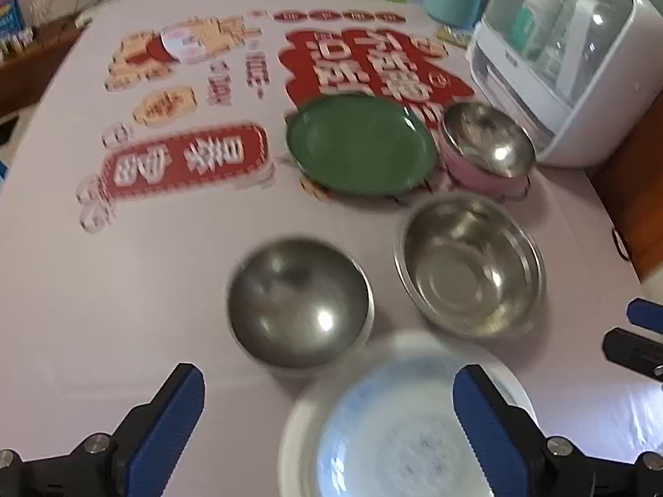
From the small steel bowl at pixel 301,307, which vertical direction in the image leads to the green plate at pixel 360,145? Say up or down.
up
relative to the camera, is the green plate at pixel 360,145 farther or closer than the blue-patterned plate at pixel 405,465?
farther
Keeping the white plate at pixel 303,495 where it is, which way must the blue-patterned plate at pixel 405,465 be moved to reach it, right or left?
left
Going by the image alone, is the blue-patterned plate at pixel 405,465 on the right or the left of the small steel bowl at pixel 301,307?
right
Which way, closer to the camera or farther from it, must the green plate at pixel 360,145 be carried to arrive at the white plate at pixel 303,495?
closer
Is a gripper opening of 7 centimetres too small to fit around the small steel bowl at pixel 301,307? True or false?
True
In image coordinates, must the green plate at pixel 360,145 move up or down to reach the blue-patterned plate at pixel 405,465?
down
